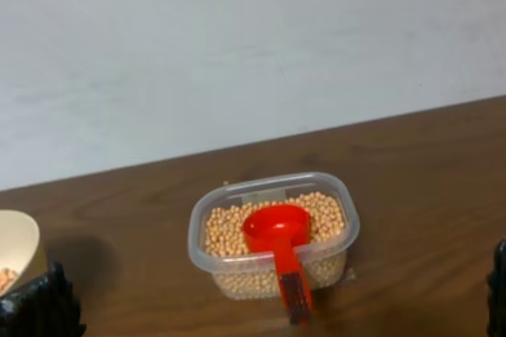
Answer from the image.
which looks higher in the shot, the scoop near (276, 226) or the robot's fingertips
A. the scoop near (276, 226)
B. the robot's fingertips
A. the scoop near (276, 226)
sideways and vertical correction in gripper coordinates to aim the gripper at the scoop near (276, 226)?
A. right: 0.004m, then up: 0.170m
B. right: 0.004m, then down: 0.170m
B. right: 0.004m, then down: 0.170m
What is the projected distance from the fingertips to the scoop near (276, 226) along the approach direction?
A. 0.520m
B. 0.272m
B. 0.272m
